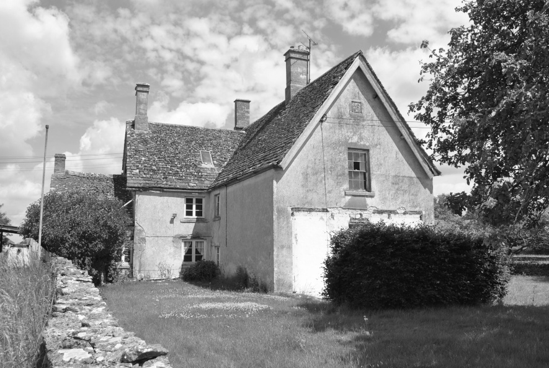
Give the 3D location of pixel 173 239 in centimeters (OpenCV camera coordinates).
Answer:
(-534, 294, 2416)

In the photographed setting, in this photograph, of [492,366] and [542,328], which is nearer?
[492,366]

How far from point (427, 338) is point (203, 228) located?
17.8 metres

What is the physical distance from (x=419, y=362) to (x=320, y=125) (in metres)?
12.7

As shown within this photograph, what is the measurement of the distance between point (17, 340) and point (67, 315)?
0.83 m

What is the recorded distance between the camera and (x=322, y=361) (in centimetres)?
710

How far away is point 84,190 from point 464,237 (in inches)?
756

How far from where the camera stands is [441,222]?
45.7ft

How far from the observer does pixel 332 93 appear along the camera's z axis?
18475mm

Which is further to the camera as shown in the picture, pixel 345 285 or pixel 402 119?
pixel 402 119

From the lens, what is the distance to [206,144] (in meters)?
27.9

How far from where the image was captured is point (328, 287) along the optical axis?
43.7 ft

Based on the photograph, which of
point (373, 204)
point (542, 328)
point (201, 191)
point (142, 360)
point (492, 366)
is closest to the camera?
point (142, 360)

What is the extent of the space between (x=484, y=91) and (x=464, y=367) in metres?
9.07

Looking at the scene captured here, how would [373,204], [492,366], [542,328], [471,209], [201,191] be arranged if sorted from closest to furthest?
[492,366]
[542,328]
[471,209]
[373,204]
[201,191]

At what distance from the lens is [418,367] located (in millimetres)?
6690

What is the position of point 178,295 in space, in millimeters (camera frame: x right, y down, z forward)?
(-3499, 4086, 16731)

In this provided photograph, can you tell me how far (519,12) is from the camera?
1238cm

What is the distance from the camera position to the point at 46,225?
2021 centimetres

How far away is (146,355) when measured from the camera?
5.11 metres

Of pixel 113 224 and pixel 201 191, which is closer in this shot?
pixel 113 224

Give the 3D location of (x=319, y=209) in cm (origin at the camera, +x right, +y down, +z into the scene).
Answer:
(177, 102, 1791)

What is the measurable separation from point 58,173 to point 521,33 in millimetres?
26425
